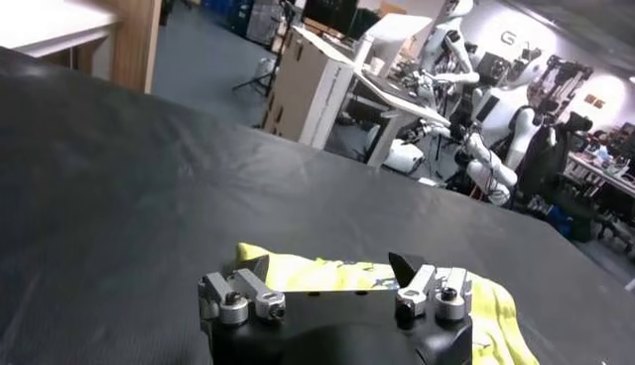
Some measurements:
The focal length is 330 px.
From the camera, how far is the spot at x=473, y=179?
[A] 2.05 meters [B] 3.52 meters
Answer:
A
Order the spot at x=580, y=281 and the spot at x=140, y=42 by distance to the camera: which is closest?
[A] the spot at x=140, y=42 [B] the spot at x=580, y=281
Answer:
B
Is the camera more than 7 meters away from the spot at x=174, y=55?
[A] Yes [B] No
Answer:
B
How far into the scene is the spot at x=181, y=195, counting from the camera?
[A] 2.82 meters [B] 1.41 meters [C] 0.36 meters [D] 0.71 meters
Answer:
C
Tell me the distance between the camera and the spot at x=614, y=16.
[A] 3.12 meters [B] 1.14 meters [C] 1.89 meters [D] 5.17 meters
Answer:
D
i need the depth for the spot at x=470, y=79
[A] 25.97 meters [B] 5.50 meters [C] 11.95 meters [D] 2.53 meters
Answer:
D
